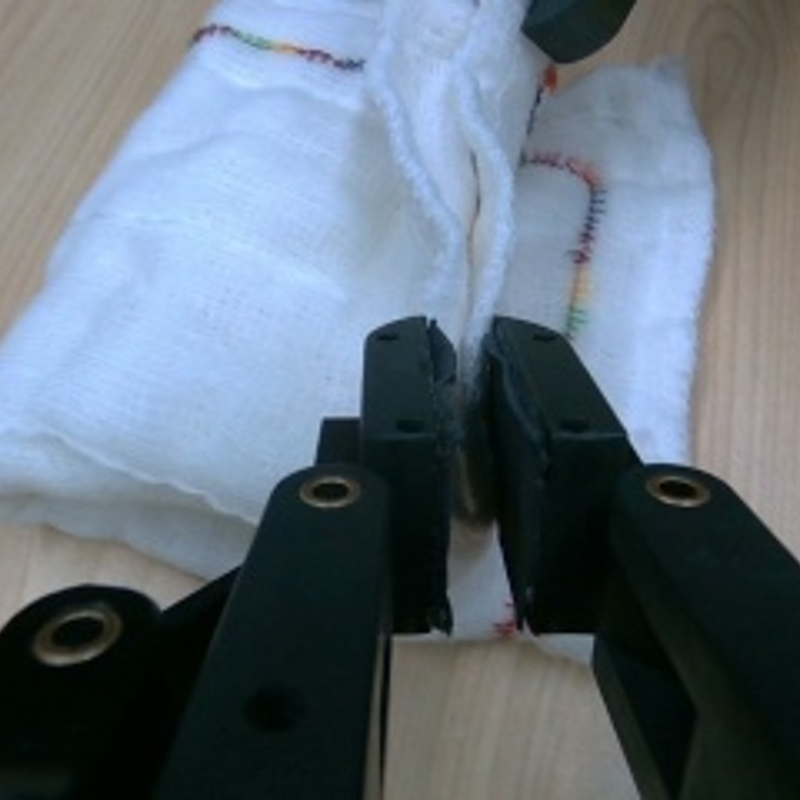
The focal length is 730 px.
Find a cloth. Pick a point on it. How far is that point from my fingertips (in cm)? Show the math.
Where the fingertips would meet: pixel (442, 369), depth ~ 10.8 cm
Cloth: pixel (335, 195), depth ~ 14.6 cm
Ahead = object depth - fingertip depth = 14.6 - 10.8 = 3.8 cm
Right of the fingertips ~ -2.0 cm
Down from the fingertips ~ -3.7 cm
Distance = sqrt(ahead**2 + right**2 + down**2) = sqrt(3.8**2 + (-2.0)**2 + (-3.7)**2) = 5.7 cm
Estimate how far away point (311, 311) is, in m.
0.136
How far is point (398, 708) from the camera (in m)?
0.132
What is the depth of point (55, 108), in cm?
21.9
